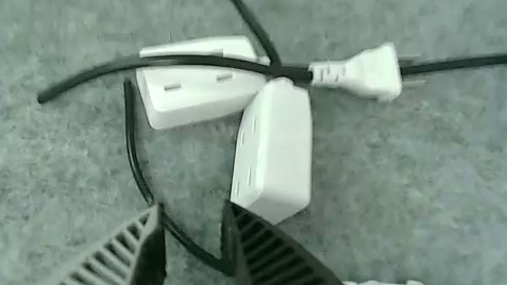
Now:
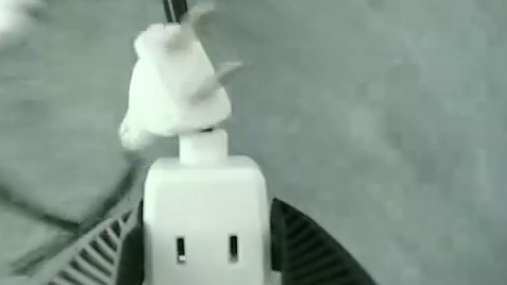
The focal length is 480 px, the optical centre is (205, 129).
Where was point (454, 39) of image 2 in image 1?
out of view
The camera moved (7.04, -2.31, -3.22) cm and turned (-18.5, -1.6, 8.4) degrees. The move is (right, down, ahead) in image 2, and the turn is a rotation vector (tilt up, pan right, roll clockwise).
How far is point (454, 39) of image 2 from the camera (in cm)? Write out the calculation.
In image 1: out of view, so can't triangulate
Depth ~ 21.7 cm
